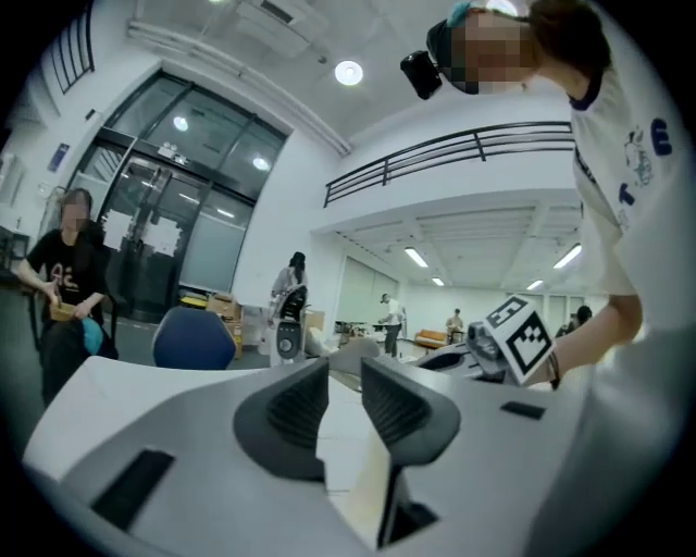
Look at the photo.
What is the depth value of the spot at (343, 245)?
The spot at (343, 245) sits about 4.027 meters away.
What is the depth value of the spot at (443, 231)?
The spot at (443, 231) sits about 2.677 meters away.
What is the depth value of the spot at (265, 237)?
The spot at (265, 237) sits about 2.708 meters away.
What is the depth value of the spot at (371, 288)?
The spot at (371, 288) sits about 5.149 meters away.
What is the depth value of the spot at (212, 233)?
The spot at (212, 233) sits about 2.265 meters away.
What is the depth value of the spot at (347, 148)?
The spot at (347, 148) sits about 3.467 meters away.
